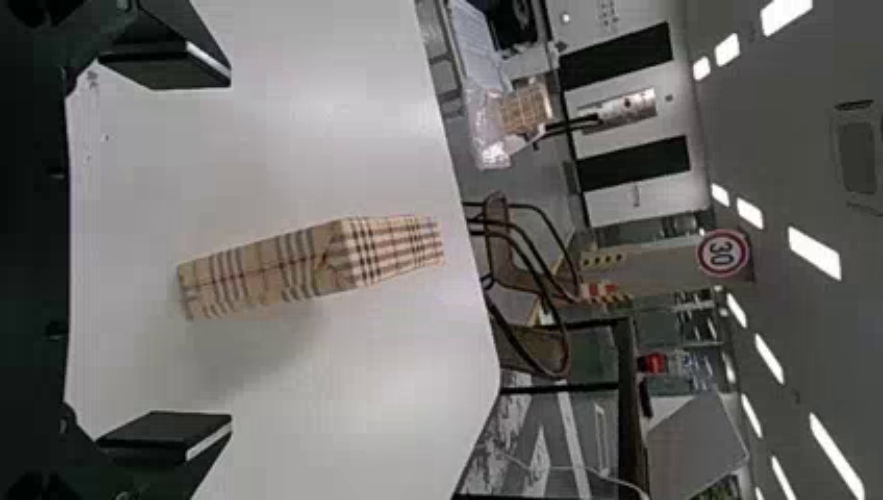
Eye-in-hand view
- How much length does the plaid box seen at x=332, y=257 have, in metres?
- 0.136 metres
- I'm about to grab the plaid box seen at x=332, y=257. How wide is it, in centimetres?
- 2.8 centimetres
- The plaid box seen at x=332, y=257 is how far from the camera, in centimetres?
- 18.6 centimetres
